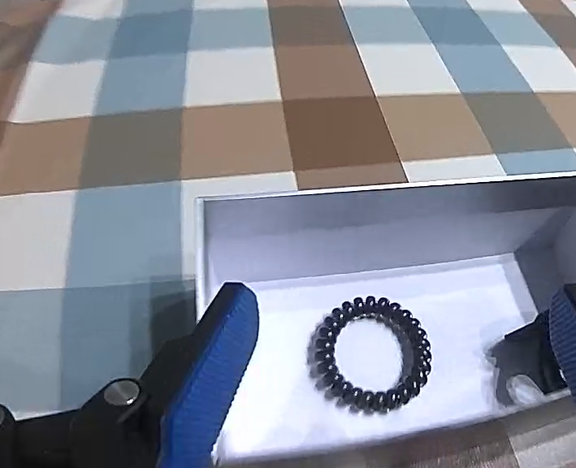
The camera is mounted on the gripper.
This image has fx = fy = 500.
Q1. Depth of the white open box located at (404, 197) from the viewer? Use cm.
A1. 19.8 cm

Q2. Quick one: depth of pixel (41, 399)? Use cm.
A2. 20.1 cm

Q3. Estimate the camera's range to pixel (101, 449). Use cm.
A3. 7.0 cm

Q4. Give the depth of pixel (195, 117) relative to the camera. Use cm.
A4. 30.9 cm

Q5. What's the depth to pixel (34, 360)? Use cm.
A5. 21.2 cm

